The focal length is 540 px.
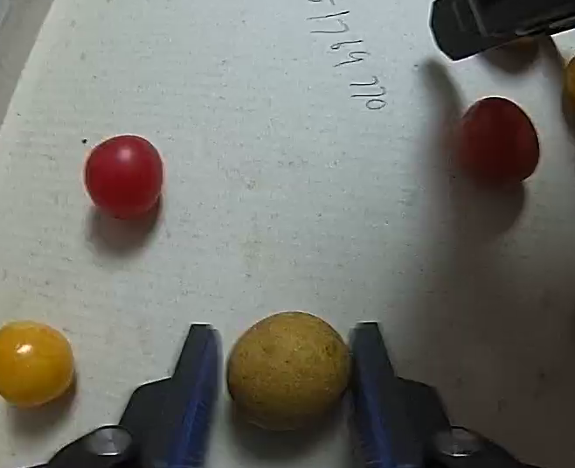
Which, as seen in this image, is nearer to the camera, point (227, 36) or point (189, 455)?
point (189, 455)

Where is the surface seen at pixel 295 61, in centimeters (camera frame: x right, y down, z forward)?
(0.3, -5.3, 15.9)

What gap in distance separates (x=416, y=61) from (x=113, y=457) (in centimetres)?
13.8

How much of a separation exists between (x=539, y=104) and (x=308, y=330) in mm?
103

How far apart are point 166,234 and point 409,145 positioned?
0.072 meters

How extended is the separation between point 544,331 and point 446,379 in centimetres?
3.0

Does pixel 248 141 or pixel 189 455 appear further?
pixel 248 141

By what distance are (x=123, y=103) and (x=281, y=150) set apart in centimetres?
5.3

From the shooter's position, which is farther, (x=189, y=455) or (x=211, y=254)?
(x=211, y=254)

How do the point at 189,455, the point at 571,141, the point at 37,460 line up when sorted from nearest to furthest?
the point at 189,455 < the point at 37,460 < the point at 571,141

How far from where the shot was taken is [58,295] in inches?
5.55

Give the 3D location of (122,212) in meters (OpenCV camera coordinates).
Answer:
(-0.043, -0.005, 0.136)

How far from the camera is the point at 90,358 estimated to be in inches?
5.32

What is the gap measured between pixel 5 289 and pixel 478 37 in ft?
0.497

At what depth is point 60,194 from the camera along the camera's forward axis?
0.494 ft

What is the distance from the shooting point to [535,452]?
12.2 centimetres

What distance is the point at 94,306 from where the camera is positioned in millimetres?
139

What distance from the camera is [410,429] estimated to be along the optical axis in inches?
3.29

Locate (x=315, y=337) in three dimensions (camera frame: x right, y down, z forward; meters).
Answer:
(0.006, 0.022, 0.113)

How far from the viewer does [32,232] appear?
14.8 cm

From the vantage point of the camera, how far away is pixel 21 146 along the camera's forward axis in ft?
0.516

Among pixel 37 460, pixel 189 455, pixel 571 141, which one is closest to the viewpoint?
pixel 189 455

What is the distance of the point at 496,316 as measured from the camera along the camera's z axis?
0.133m
